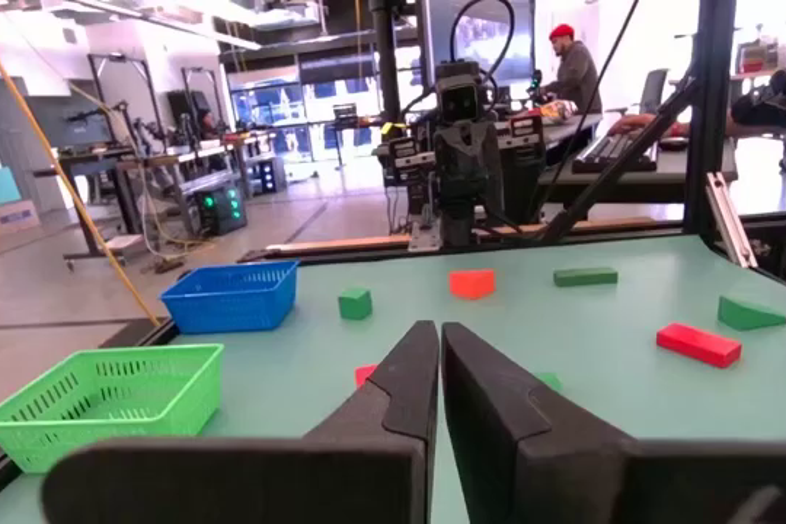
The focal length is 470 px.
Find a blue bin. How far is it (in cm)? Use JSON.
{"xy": [229, 297], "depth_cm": 56.6}
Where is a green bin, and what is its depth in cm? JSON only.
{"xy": [141, 392], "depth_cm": 44.7}
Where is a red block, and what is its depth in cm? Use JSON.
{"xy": [695, 342], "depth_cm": 43.1}
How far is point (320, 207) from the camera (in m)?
4.831
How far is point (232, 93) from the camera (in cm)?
474.9
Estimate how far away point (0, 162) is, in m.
4.688
